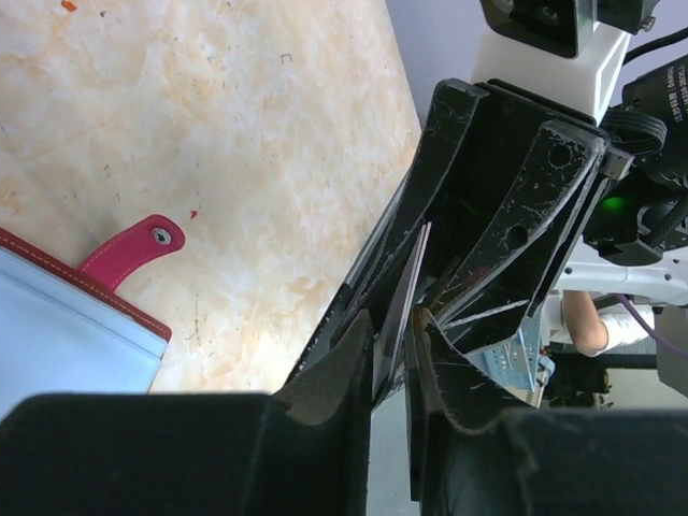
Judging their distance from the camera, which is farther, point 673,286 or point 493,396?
point 673,286

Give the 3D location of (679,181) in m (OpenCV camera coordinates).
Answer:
(0.186, -0.043, 0.237)

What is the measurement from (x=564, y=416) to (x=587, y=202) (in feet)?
0.556

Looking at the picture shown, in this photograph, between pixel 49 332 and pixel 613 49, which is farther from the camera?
pixel 49 332

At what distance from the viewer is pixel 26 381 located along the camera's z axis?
8.15 inches

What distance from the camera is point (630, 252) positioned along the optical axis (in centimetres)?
27.7

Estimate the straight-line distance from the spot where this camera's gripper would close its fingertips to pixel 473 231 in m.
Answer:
0.070

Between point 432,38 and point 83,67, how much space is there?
51.9cm

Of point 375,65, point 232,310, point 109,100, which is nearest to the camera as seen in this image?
point 109,100

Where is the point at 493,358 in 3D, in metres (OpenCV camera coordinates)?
(0.284, 0.191, 0.853)

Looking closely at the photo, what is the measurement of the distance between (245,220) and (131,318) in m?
0.115

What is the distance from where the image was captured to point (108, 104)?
0.841 ft

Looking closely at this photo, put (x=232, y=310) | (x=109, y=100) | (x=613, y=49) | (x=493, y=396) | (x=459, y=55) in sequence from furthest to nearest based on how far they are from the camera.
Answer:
(x=459, y=55) > (x=232, y=310) > (x=109, y=100) > (x=613, y=49) > (x=493, y=396)

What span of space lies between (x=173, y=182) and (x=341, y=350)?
21.6 cm

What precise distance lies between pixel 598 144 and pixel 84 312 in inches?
9.08

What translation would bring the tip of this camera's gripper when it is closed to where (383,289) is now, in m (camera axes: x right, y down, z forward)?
(-0.001, -0.007, 0.037)

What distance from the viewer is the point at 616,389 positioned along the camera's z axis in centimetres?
490.7

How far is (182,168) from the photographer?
0.295m

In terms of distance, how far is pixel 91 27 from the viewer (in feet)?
0.822

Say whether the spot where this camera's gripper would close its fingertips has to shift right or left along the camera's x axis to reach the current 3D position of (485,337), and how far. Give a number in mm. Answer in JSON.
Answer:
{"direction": "right", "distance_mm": 47}

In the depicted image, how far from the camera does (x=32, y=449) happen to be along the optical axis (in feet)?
0.111

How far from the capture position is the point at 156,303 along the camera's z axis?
0.274 metres

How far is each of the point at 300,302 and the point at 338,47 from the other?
0.265 m

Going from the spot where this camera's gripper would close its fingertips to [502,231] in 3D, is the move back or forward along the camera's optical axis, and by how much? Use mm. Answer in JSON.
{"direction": "forward", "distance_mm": 22}

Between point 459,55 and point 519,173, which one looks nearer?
point 519,173

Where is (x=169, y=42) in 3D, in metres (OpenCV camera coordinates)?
(-0.105, -0.131, 0.293)

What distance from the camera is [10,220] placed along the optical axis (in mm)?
214
